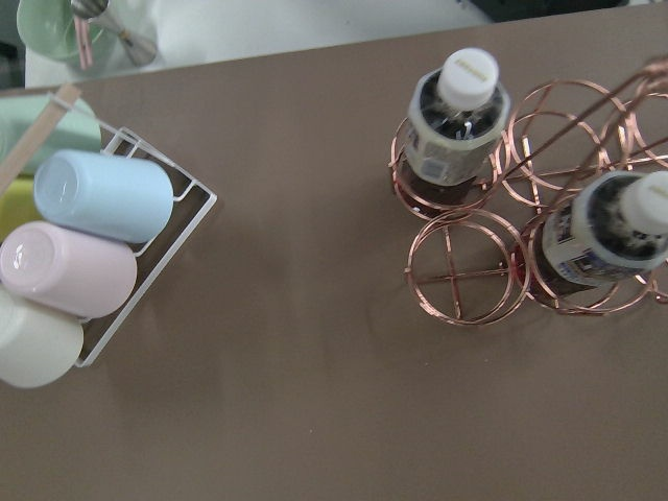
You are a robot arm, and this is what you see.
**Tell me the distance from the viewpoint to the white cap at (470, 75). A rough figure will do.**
From where the picture was taken, the white cap at (470, 75) is about 31 centimetres away.

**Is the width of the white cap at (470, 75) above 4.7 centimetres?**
No.

